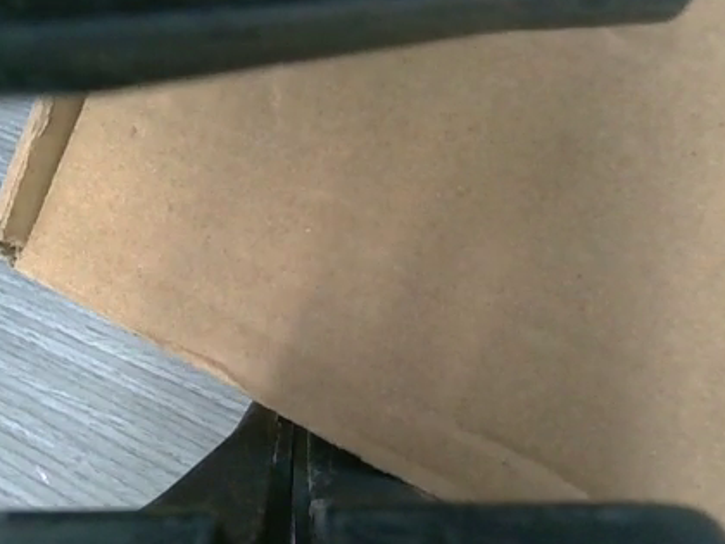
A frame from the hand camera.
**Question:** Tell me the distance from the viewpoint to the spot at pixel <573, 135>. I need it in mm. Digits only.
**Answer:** 119

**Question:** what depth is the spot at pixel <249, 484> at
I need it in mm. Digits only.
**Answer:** 84

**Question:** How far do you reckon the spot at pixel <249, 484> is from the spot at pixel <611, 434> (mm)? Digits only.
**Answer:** 64

